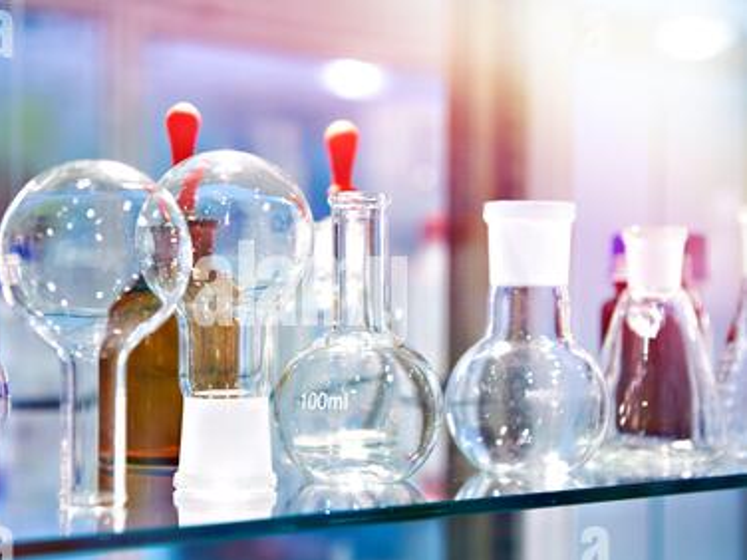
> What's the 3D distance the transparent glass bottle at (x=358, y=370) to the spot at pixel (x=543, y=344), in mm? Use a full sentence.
A straight line from the transparent glass bottle at (x=358, y=370) to the spot at pixel (x=543, y=344) would be 83 millimetres long.
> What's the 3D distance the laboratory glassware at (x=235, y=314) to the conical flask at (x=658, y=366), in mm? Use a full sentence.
A straight line from the laboratory glassware at (x=235, y=314) to the conical flask at (x=658, y=366) would be 208 millimetres long.
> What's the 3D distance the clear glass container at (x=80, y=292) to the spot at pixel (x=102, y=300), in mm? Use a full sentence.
A straight line from the clear glass container at (x=80, y=292) to the spot at pixel (x=102, y=300) would be 9 millimetres long.
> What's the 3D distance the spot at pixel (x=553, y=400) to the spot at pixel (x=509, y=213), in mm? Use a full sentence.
A straight line from the spot at pixel (x=553, y=400) to the spot at pixel (x=509, y=213) would be 75 millimetres long.
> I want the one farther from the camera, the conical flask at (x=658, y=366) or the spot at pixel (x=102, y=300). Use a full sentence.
Between the spot at pixel (x=102, y=300) and the conical flask at (x=658, y=366), the one that lies farther from the camera is the conical flask at (x=658, y=366).
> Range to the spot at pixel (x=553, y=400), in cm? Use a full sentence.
From the viewpoint of this photo, the spot at pixel (x=553, y=400) is 75.9 centimetres away.
